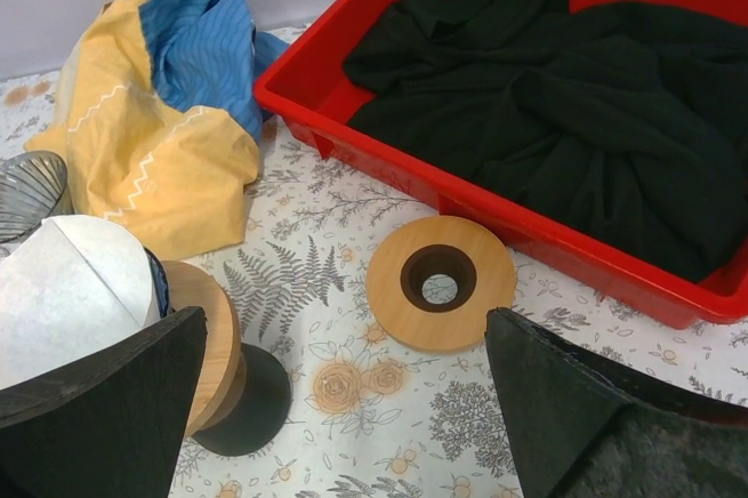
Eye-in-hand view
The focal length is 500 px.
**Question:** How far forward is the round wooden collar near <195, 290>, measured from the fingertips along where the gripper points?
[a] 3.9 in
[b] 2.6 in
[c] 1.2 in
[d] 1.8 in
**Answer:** a

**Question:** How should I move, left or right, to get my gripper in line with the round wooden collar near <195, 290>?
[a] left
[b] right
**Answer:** a

